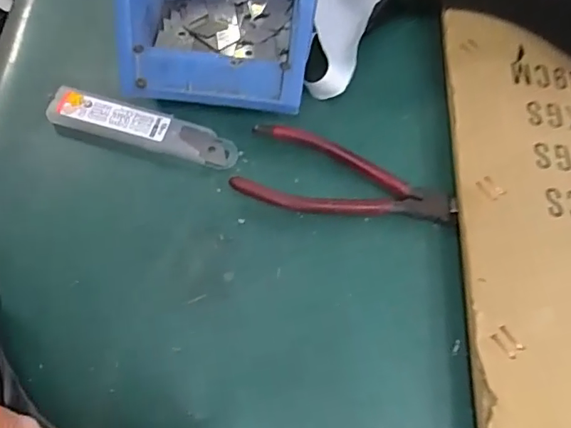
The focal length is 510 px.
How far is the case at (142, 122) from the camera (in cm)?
34.3
